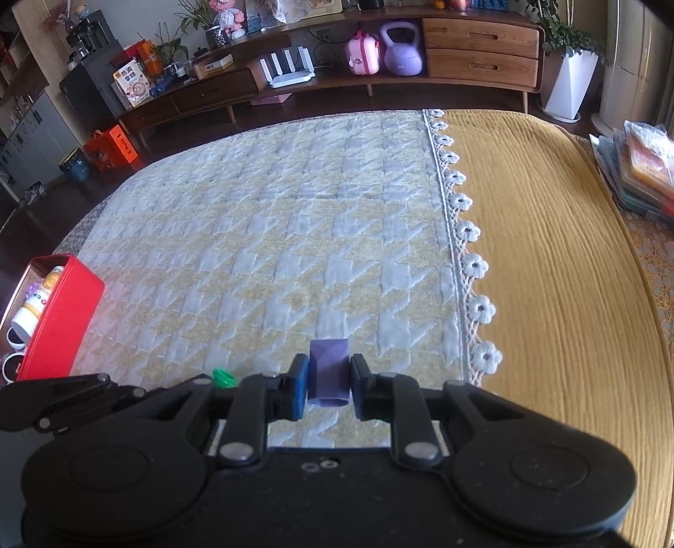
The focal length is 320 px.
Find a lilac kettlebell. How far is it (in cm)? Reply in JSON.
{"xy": [403, 60], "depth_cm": 105.5}
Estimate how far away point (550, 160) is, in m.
0.259
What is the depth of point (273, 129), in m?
0.396
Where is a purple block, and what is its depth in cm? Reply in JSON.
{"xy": [328, 354], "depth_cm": 14.4}
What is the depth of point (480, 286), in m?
0.206
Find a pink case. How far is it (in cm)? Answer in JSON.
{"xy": [363, 46], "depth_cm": 106.4}
